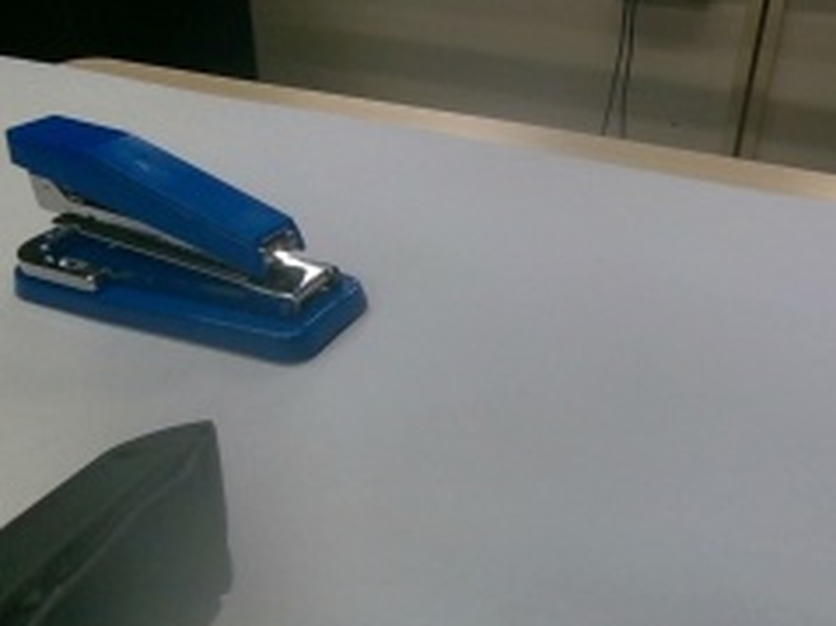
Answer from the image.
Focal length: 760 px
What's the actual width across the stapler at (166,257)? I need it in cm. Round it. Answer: 6 centimetres, roughly.
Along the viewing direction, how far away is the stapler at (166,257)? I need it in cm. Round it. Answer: The depth is 27 centimetres.
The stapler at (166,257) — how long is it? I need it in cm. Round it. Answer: Best guess, 13 centimetres.
